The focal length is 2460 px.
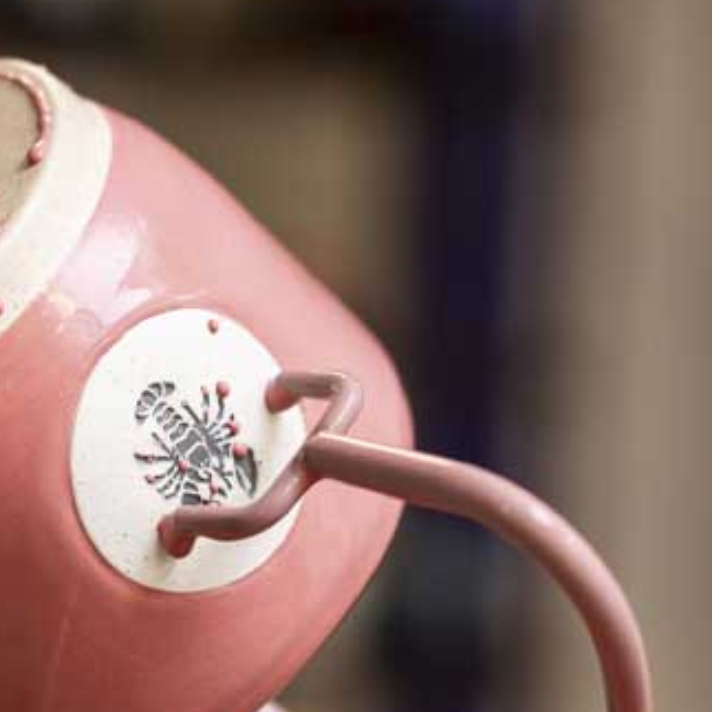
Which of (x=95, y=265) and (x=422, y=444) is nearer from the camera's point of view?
(x=95, y=265)

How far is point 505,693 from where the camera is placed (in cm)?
265

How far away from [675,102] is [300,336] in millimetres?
2589

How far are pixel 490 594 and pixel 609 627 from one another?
2.21 metres

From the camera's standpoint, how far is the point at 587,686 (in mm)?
2986

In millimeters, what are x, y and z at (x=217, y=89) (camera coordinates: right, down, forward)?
(-161, -307, 2859)

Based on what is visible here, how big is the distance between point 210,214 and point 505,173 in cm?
226

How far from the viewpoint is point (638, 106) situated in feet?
9.90

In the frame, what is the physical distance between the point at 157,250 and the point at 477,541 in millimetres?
2204

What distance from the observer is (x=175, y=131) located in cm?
285

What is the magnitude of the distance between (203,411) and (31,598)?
49 mm

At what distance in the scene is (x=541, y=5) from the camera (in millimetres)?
2699

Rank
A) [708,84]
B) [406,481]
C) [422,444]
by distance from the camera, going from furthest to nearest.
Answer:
1. [708,84]
2. [422,444]
3. [406,481]

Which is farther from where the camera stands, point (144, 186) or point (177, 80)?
point (177, 80)

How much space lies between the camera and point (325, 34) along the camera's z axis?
105 inches

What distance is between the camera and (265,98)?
289 centimetres

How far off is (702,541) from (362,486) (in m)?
2.60

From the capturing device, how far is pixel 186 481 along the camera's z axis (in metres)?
0.47

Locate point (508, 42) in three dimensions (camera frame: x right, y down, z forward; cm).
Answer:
(16, -34, 271)

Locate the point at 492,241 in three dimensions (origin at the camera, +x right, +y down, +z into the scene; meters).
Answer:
(0.15, -0.13, 2.75)

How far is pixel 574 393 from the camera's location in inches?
114

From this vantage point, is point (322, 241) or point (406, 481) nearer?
point (406, 481)

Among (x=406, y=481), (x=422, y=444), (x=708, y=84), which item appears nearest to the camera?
(x=406, y=481)
